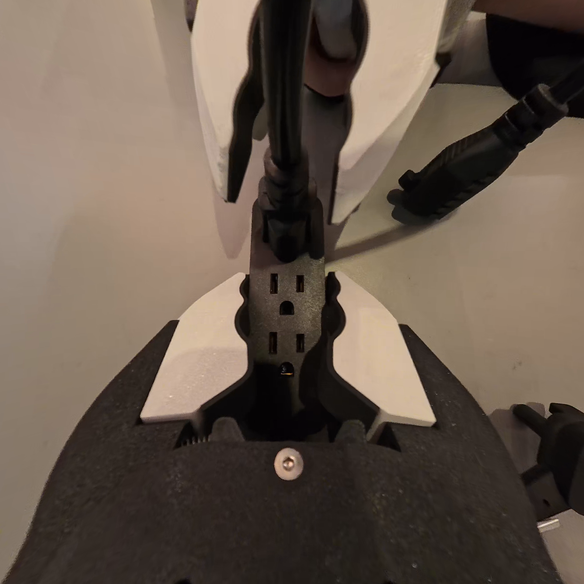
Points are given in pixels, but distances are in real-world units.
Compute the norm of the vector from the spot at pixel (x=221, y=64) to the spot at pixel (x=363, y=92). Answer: Approx. 2.0 in
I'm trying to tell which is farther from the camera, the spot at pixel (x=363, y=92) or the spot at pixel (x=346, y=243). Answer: The spot at pixel (x=346, y=243)
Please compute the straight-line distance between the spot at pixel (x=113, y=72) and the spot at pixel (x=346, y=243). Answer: Approx. 8.3 in
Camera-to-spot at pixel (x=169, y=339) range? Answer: Approx. 3.3 in
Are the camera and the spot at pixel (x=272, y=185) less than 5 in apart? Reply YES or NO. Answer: YES
